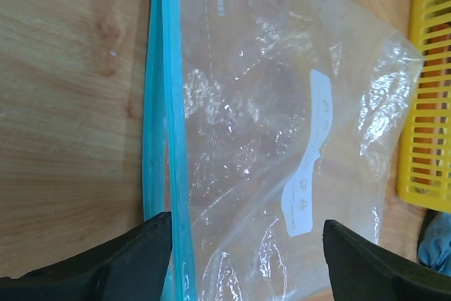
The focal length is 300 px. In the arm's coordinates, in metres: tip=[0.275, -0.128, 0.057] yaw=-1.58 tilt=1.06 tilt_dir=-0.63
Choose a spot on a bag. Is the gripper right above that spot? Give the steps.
Bag: at (288, 93)
Going straight down, the gripper lands at: (188, 209)
Gap right in the picture ≈ 0.093 m
Gap up in the picture ≈ 0.086 m
Picture right, in the arm's axes = (cos(yaw), sin(yaw)) = (cos(-1.58), sin(-1.58)) = (-0.009, -1.000)
Picture up, in the arm's axes = (-sin(yaw), cos(yaw)) = (1.000, -0.009)
Move = gap right · picture right + gap up · picture up = 0.093 · (-0.009, -1.000) + 0.086 · (1.000, -0.009) = (0.085, -0.094) m
Goal = tip + move = (0.275, -0.128) + (0.085, -0.094) = (0.360, -0.222) m
Length of the move = √(0.085² + (-0.094)²) = 0.127 m
Lined up (within 0.02 m)? 0.127 ≥ 0.02, so no
